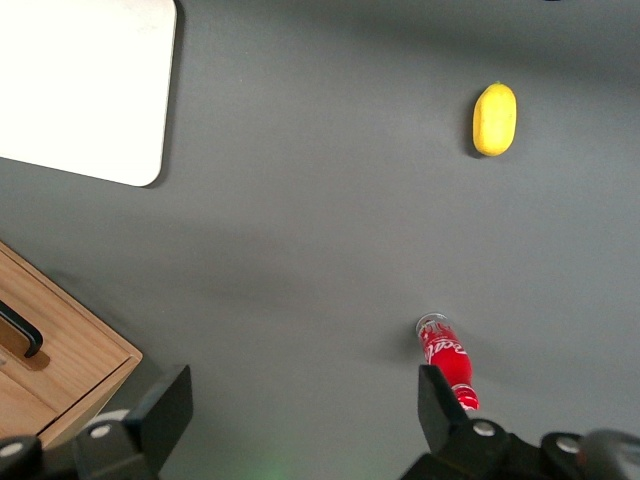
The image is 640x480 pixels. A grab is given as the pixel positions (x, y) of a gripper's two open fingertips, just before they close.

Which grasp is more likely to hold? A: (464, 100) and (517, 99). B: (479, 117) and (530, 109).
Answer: A

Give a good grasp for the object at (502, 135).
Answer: [[463, 121], [517, 120]]

